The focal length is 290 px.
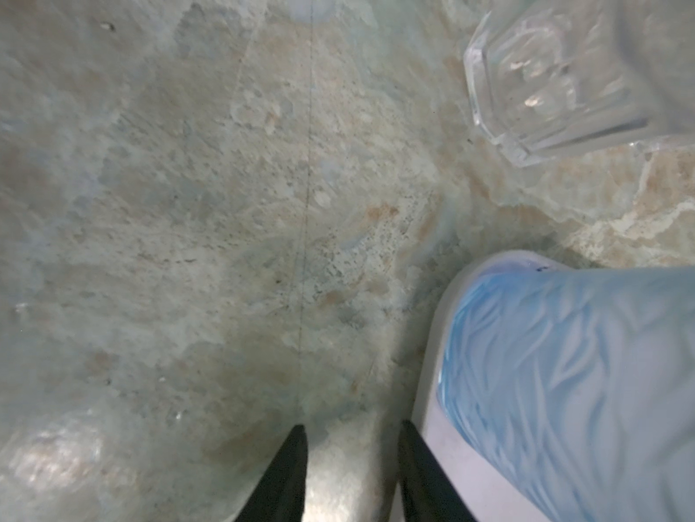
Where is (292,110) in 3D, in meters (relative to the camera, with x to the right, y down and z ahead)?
(-0.018, -0.045, 0.096)

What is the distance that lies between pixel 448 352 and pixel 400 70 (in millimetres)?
95

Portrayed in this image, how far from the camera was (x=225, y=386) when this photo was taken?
8.9 cm

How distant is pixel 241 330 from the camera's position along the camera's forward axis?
0.298 ft

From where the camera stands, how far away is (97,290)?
79 mm

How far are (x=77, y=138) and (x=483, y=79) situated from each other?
136mm

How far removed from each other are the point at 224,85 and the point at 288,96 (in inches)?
0.74

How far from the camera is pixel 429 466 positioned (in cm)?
7.2

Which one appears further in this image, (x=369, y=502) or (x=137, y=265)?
(x=369, y=502)

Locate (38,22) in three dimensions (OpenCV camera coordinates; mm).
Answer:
(-76, -55, 76)

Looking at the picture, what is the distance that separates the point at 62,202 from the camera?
3.03 inches

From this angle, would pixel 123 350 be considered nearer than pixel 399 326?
Yes

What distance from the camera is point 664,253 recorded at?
16.4 cm

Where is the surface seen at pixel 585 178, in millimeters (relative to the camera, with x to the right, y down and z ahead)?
(116, -37, 142)

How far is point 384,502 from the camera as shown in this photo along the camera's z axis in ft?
0.344

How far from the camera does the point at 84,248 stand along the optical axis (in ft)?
0.257

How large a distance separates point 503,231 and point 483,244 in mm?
12

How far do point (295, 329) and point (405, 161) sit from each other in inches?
2.69

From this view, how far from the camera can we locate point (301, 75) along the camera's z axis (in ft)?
0.318

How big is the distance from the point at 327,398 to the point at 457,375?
1.72 inches
